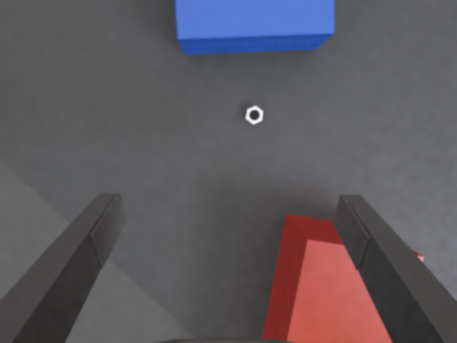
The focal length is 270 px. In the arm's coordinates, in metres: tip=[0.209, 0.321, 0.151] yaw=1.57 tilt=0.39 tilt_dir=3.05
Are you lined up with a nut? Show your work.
Nut: at (259, 112)
Going straight down, the gripper lands at: (226, 183)
Error right in the picture ~ 0.020 m
Error up in the picture ~ 0.045 m
Picture right, in the arm's axes = (cos(yaw), sin(yaw)) = (cos(1.57), sin(1.57)) = (0.001, 1.000)
Picture up, in the arm's axes = (-sin(yaw), cos(yaw)) = (-1.000, 0.001)
Move = error right * picture right + error up * picture up = 0.020 * (0.001, 1.000) + 0.045 * (-1.000, 0.001) = (-0.045, 0.020) m
Goal = tip + move = (0.209, 0.321) + (-0.045, 0.020) = (0.164, 0.341) m
Distance to move = sqrt((-0.045)**2 + 0.020**2) = 0.049 m
Lined up (within 0.02 m)? 0.049 >= 0.02, so no
